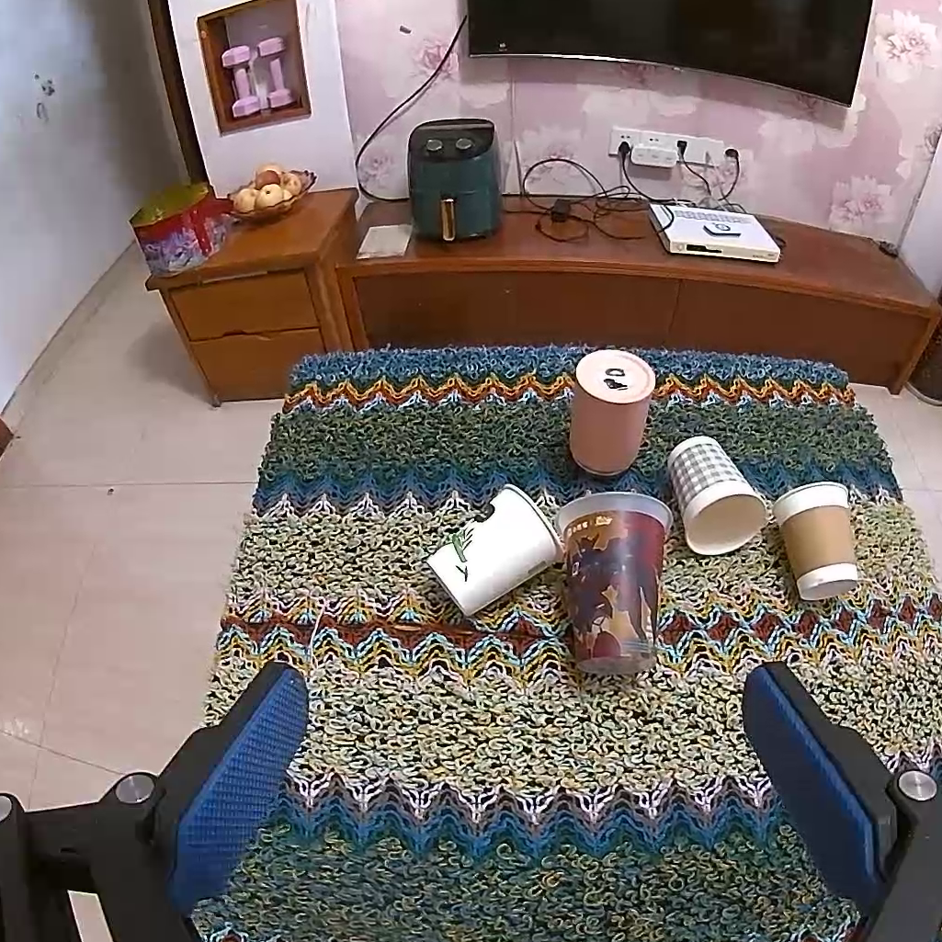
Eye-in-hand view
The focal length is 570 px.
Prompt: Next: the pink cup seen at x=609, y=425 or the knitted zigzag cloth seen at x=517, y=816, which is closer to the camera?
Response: the knitted zigzag cloth

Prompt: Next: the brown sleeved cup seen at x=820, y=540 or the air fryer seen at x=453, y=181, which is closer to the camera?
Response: the brown sleeved cup

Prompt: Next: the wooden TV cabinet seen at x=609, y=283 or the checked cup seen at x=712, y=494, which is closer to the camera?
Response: the checked cup

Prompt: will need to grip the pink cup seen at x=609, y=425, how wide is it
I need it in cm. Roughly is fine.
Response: about 6 centimeters

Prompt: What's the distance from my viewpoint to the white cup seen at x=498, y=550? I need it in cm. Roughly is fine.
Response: about 40 centimeters

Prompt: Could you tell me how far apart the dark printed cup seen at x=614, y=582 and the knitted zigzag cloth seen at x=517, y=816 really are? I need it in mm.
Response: about 176 millimeters

